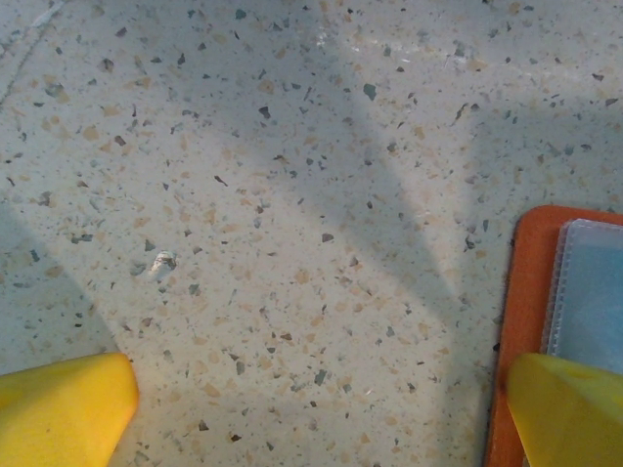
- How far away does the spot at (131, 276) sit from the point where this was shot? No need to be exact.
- About 9cm.
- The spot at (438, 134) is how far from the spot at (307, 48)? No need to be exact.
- About 4cm.
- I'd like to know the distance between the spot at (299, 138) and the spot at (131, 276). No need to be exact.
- About 5cm.
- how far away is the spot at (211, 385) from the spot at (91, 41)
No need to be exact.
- About 9cm.
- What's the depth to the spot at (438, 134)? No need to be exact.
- About 10cm.
